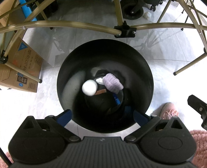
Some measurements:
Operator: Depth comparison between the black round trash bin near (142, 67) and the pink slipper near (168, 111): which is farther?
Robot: The pink slipper
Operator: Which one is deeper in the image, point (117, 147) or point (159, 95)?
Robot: Point (159, 95)
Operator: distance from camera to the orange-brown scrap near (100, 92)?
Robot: 41.8 cm
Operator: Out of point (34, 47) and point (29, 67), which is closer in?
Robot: Point (29, 67)
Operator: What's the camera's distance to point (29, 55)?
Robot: 37.5 cm
